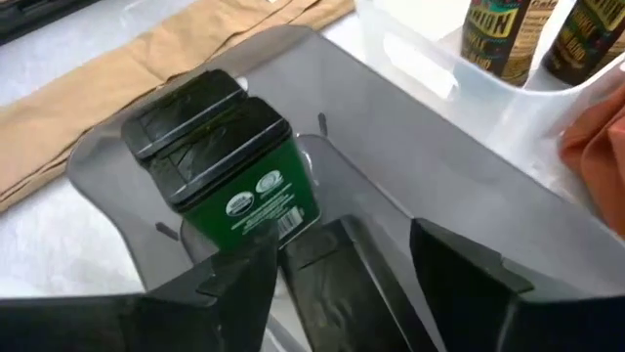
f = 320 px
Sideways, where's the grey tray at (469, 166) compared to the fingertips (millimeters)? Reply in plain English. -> 87 mm to the right.
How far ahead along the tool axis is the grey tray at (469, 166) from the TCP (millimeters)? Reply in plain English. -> 99 mm forward.
